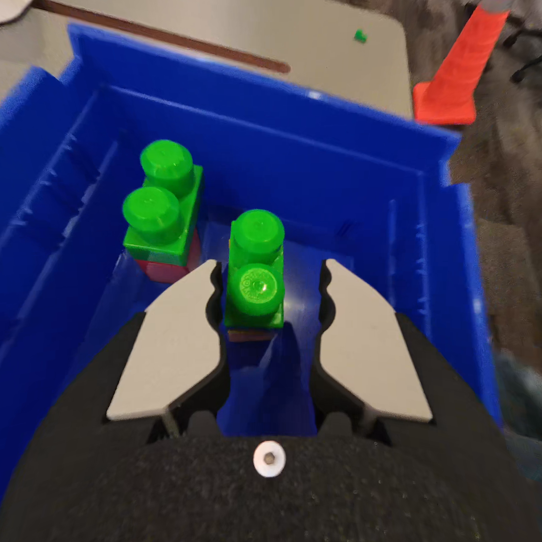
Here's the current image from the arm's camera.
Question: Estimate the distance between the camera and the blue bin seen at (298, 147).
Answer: 6.6 inches

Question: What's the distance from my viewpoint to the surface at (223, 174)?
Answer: 7.8 inches

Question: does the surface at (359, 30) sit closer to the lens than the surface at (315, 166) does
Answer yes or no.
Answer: no

